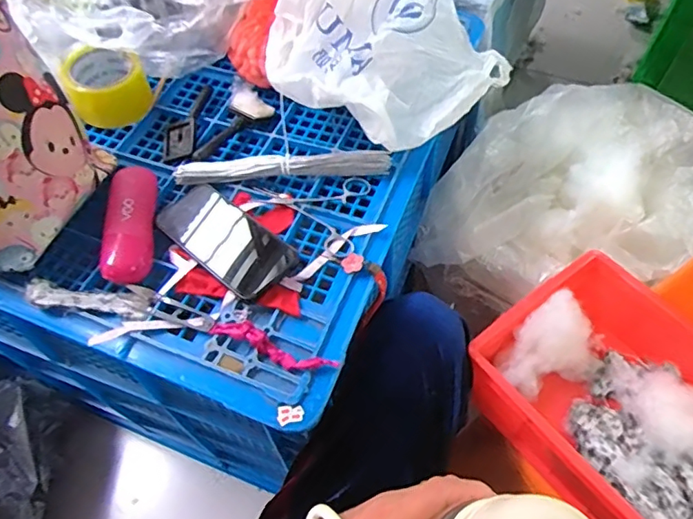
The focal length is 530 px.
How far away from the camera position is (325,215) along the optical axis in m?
0.60

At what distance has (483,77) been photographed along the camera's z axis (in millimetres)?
647

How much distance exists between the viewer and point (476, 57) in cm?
64.7

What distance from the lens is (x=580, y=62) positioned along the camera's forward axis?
1.61 metres

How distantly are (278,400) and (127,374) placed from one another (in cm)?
24.5

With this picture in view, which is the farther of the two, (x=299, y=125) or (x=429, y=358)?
(x=299, y=125)

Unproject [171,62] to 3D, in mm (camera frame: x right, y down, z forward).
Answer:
(-229, -257, 692)

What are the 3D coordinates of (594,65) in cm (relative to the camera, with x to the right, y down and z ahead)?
(75.2, -58.7, 161.3)

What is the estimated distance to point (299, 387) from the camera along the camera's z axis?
48.6 centimetres

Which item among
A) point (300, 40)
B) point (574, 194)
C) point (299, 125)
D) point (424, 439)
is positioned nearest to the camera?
point (424, 439)

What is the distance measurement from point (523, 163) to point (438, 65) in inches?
7.93

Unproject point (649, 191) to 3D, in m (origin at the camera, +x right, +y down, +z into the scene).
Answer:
(0.467, -0.105, 0.818)

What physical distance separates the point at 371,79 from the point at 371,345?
0.29 meters

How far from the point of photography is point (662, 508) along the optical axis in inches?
21.00

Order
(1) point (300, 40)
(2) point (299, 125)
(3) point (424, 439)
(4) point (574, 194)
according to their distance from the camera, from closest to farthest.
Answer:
(3) point (424, 439) < (1) point (300, 40) < (2) point (299, 125) < (4) point (574, 194)

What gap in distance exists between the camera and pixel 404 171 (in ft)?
2.04

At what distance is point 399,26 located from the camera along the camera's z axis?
0.59 meters

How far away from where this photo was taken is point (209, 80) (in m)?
0.74

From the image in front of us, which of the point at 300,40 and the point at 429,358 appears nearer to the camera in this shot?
the point at 429,358

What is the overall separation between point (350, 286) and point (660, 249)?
19.42 inches

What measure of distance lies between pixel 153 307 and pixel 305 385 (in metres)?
0.18

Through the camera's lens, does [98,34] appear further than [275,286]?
Yes

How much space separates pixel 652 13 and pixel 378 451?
1547 mm
